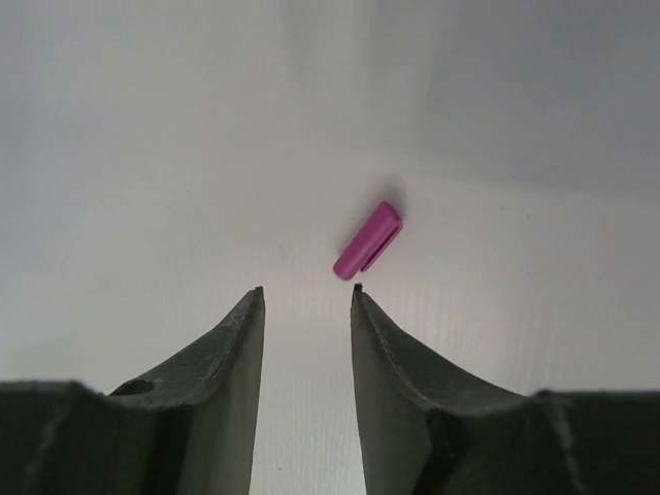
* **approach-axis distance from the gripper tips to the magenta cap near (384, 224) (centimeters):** 4.7
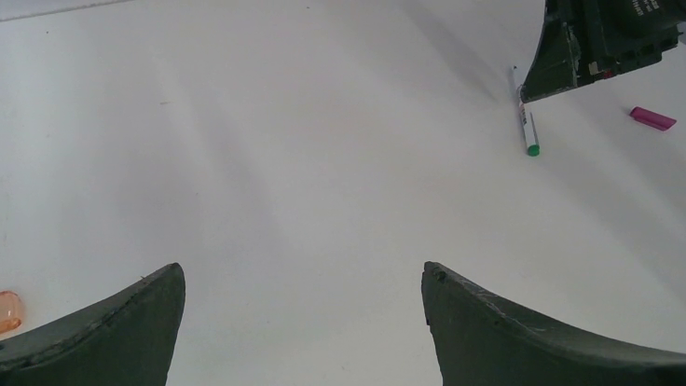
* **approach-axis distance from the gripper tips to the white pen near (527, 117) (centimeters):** 27.1
